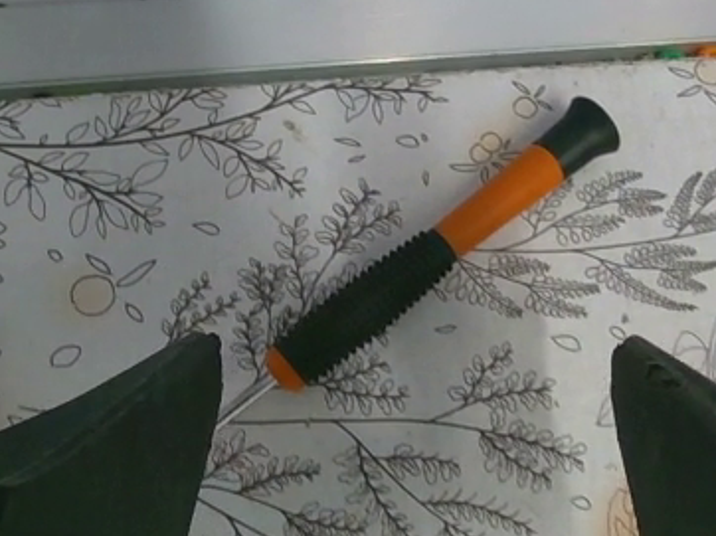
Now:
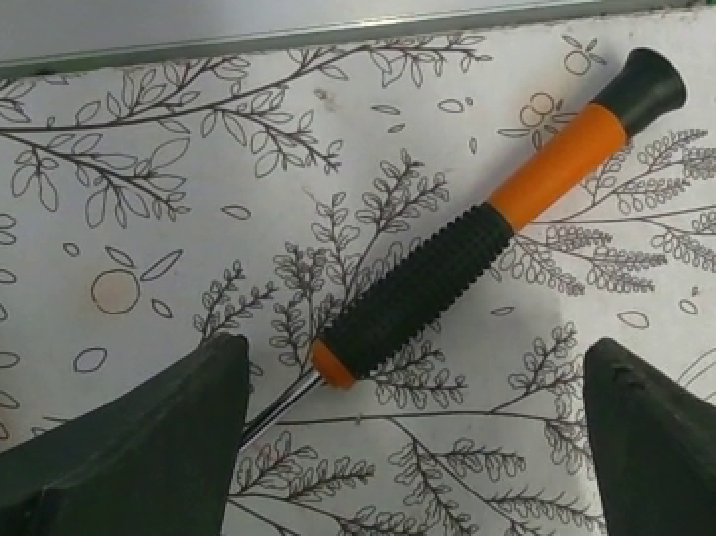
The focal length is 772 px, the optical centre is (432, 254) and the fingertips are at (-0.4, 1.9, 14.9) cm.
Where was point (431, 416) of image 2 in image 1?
[374, 422]
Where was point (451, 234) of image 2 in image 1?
[400, 256]
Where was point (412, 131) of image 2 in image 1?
[371, 162]
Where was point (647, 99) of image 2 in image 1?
[583, 143]
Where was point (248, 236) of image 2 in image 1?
[216, 250]
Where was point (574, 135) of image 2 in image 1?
[517, 172]
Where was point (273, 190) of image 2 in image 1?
[242, 210]
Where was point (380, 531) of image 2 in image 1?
[323, 525]
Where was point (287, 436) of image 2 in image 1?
[242, 434]
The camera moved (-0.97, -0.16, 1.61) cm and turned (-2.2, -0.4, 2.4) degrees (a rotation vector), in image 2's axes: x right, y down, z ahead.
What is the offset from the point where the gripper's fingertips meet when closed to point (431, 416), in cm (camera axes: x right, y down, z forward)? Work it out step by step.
Same point in image 1: (374, 422)
Lens distortion: small
With the camera's turn undone = (374, 422) rotated by (2.2, 0.4, -2.4) degrees = (386, 393)
Disparity in x = 386 - 431 = -45 px
Pixels from centre = 386 - 432 = -46 px
Depth = (focal length * move right - pixels from centre * move ahead) / disparity = (772 * (-0.97) - (-46) * 1.61) / (-45) = (-748.84 - (-74.06)) / (-45) = -674.78 / (-45) = 15.0 cm
Right of the camera = (x - centre x) * depth / focal length = (431 - 432) * 15.0 / 772 = 0.0 cm
Down from the camera = (y - centre y) * depth / focal length = (416 - 254) * 15.0 / 772 = 3.1 cm
Offset = (right, down, depth) - fingertips = (0.0, 3.1, 15.0) - (-0.4, 1.9, 14.9) = (0.4, 1.2, 0.1) cm
Between the fingers? yes
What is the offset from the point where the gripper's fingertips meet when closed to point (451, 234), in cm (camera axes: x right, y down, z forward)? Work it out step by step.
Same point in image 1: (400, 256)
Lens distortion: small
With the camera's turn undone = (400, 256) rotated by (2.2, 0.4, -2.4) degrees = (405, 228)
Disparity in x = 405 - 451 = -46 px
Pixels from centre = 405 - 432 = -27 px
Depth = (focal length * move right - pixels from centre * move ahead) / disparity = (772 * (-0.97) - (-27) * 1.61) / (-46) = (-748.84 - (-43.47)) / (-46) = -705.37 / (-46) = 15.3 cm
Right of the camera = (x - centre x) * depth / focal length = (451 - 432) * 15.3 / 772 = 0.4 cm
Down from the camera = (y - centre y) * depth / focal length = (234 - 254) * 15.3 / 772 = -0.4 cm
Offset = (right, down, depth) - fingertips = (0.4, -0.4, 15.3) - (-0.4, 1.9, 14.9) = (0.8, -2.3, 0.4) cm
Between the fingers? no
